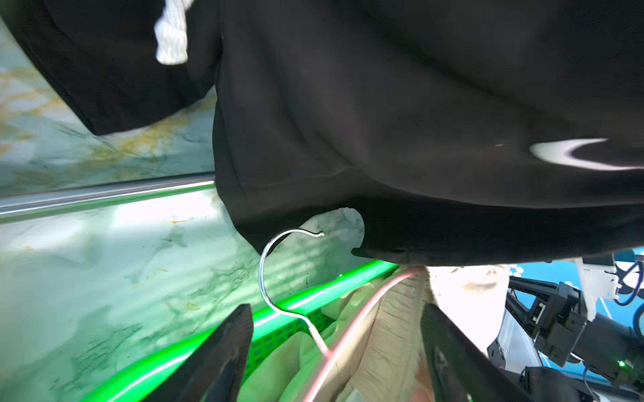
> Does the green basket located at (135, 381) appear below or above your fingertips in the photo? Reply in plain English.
In the photo, the green basket located at (135, 381) is below the fingertips.
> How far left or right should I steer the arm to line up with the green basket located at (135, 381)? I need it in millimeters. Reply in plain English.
The side-to-side move that centers the gripper on the green basket located at (135, 381) is 91 millimeters to the left.
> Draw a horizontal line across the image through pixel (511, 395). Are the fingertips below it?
No.
